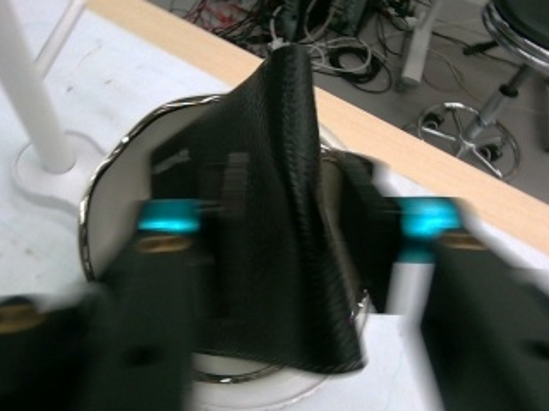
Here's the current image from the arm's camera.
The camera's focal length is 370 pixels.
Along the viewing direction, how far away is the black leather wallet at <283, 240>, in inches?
The black leather wallet at <283, 240> sits about 4.0 inches away.

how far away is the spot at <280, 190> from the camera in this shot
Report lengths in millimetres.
Approximately 101 millimetres.

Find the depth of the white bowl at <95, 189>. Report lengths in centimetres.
It's about 15.9 centimetres away.

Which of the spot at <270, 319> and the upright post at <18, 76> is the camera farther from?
I'd go with the upright post at <18, 76>.

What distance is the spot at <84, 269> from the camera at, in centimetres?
That's 15.2 centimetres.

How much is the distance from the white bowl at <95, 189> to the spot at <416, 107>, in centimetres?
They're about 138.8 centimetres apart.

